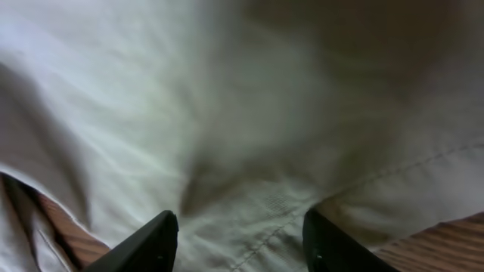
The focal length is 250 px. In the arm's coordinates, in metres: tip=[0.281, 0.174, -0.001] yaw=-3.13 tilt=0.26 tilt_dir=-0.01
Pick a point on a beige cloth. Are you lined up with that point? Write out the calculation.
Beige cloth: pixel (232, 112)
Spot straight below the gripper: (244, 210)
Offset right in the image ≈ -0.006 m
Offset up in the image ≈ 0.042 m
Image right, in the arm's axes = (cos(yaw), sin(yaw)) = (cos(-3.13), sin(-3.13)) = (-1.000, -0.012)
Image up, in the arm's axes = (-sin(yaw), cos(yaw)) = (0.012, -1.000)
Move = offset right · image right + offset up · image up = -0.006 · (-1.000, -0.012) + 0.042 · (0.012, -1.000) = (0.007, -0.042) m
New position = tip + move = (0.281, 0.174) + (0.007, -0.042) = (0.288, 0.132) m
Length of the move = √(0.007² + (-0.042)²) = 0.043 m
Lined up (within 0.02 m)? 0.043 ≥ 0.02, so no
